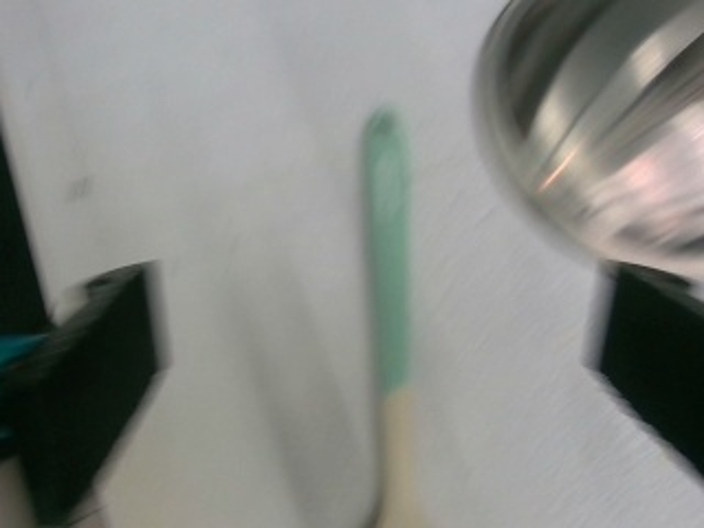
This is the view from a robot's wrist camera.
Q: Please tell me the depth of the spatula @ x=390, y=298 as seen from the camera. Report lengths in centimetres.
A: The depth is 18 centimetres.
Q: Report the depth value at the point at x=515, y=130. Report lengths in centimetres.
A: Maybe 19 centimetres.
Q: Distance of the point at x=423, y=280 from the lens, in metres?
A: Close to 0.18 metres.
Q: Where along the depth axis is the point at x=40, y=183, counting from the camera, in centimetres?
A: It's roughly 18 centimetres from the lens.
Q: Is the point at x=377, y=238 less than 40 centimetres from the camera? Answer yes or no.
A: yes
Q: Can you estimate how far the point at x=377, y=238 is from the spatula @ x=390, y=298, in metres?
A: Around 0.02 metres, point to point.
